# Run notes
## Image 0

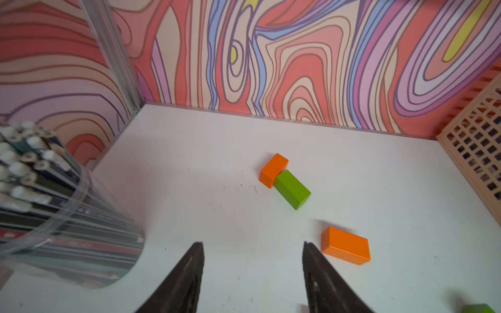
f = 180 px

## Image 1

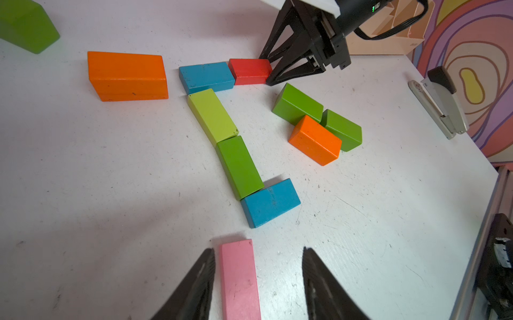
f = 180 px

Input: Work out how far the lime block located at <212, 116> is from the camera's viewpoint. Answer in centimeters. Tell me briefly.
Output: Roughly 19.5 cm from the viewpoint.
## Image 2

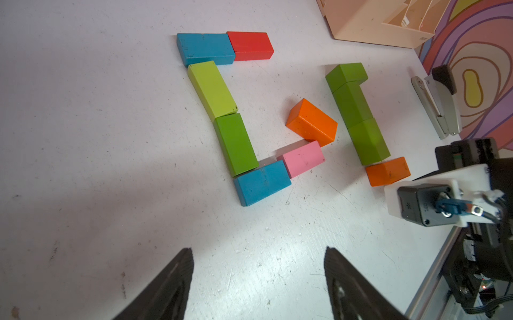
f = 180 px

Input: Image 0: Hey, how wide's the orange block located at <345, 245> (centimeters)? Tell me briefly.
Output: Probably around 3.9 cm.
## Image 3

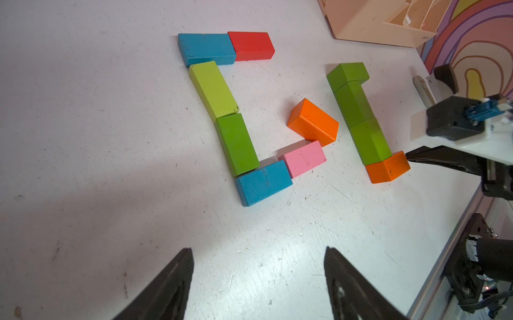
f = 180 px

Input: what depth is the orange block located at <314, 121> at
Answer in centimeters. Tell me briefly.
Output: Somewhere near 22.3 cm.
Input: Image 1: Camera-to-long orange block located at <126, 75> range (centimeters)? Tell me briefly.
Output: 16.2 cm or so.
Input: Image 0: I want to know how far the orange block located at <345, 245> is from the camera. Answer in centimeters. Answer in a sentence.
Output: I'd say 25.5 cm.
